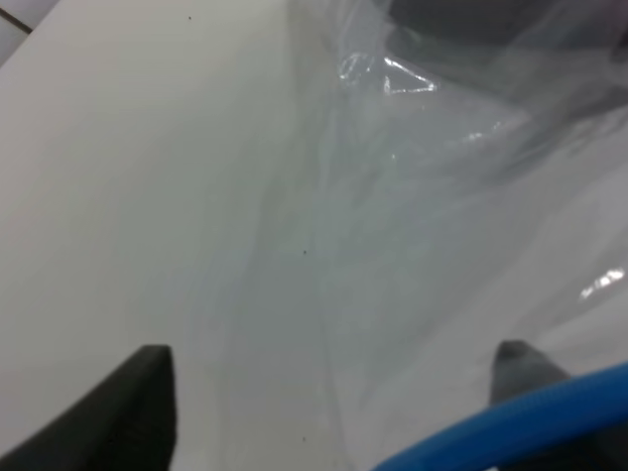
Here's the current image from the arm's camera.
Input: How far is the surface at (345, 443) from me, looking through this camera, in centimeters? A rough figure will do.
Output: 22 cm
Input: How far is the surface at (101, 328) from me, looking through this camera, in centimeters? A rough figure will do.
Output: 27 cm
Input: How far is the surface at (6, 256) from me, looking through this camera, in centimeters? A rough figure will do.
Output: 30 cm
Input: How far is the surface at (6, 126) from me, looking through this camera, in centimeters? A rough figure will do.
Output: 33 cm
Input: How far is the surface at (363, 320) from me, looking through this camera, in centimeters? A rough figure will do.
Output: 23 cm
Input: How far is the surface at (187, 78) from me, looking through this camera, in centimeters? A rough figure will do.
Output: 29 cm
